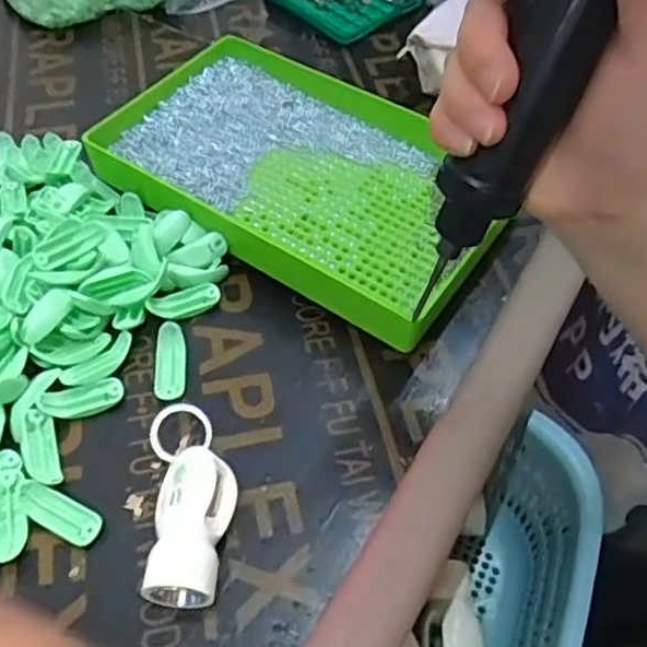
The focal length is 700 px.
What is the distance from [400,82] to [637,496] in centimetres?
58.5

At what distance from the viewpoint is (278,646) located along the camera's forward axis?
0.993ft

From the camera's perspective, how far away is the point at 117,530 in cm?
32.9

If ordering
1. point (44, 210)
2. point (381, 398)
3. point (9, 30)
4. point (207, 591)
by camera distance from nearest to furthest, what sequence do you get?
1. point (207, 591)
2. point (381, 398)
3. point (44, 210)
4. point (9, 30)

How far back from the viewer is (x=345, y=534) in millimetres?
333

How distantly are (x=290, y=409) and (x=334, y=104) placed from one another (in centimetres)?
22.4

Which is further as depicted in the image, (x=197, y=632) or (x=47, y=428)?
(x=47, y=428)

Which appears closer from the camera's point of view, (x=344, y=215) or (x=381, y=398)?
(x=381, y=398)

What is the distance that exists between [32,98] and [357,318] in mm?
314

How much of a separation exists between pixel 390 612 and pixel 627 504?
25.97 inches

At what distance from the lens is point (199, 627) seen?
306 millimetres

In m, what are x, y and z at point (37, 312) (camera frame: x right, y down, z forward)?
(-0.149, -0.006, 0.364)

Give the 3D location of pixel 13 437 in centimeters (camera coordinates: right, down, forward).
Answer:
(-15.3, 5.6, 34.7)

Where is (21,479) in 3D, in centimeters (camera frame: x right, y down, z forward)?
(-14.0, 7.2, 32.8)

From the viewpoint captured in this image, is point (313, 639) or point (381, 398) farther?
point (381, 398)

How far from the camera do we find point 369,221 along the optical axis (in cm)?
43.1

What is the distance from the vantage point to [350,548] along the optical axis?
330 mm

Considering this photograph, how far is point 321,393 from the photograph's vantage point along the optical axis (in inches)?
14.75

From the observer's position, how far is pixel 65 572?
31.7cm

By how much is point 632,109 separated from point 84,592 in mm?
291

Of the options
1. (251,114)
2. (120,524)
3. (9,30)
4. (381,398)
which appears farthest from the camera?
(9,30)

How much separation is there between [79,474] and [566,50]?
0.929 ft

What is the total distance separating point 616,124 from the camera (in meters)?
0.245
